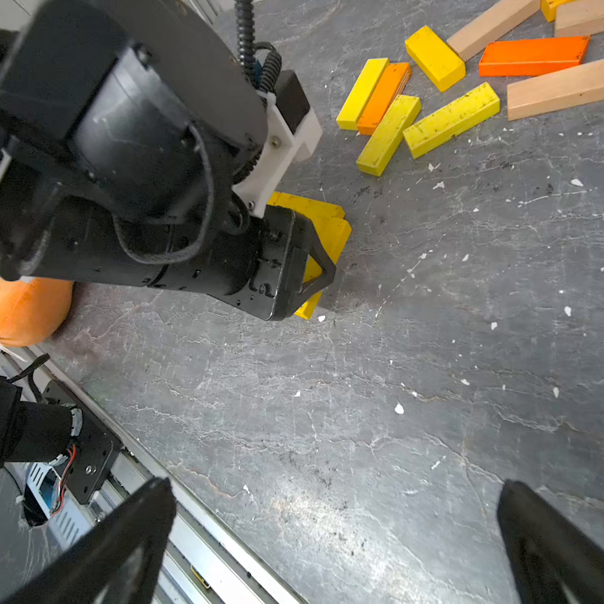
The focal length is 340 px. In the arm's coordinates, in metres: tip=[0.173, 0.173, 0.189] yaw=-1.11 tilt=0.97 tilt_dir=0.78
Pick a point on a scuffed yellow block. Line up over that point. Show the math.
Scuffed yellow block: at (430, 51)
Spot straight below the gripper: (444, 482)
Error right in the picture ≈ 0.036 m, ignoring height (the point only appears left of the landing spot because of the viewpoint)
Error up in the picture ≈ 0.408 m
Picture right, in the arm's axes = (cos(yaw), sin(yaw)) = (cos(-1.11), sin(-1.11)) = (0.445, -0.896)
Picture up, in the arm's axes = (-sin(yaw), cos(yaw)) = (0.896, 0.445)
Move = error right × picture right + error up × picture up = 0.036 × (0.445, -0.896) + 0.408 × (0.896, 0.445) = (0.382, 0.149) m
Target = tip + move = (0.173, 0.173) + (0.382, 0.149) = (0.555, 0.322) m
Length of the move = √(0.382² + 0.149²) = 0.410 m
Lined up before moving (within 0.02 m)? 0.410 ≥ 0.02, so no
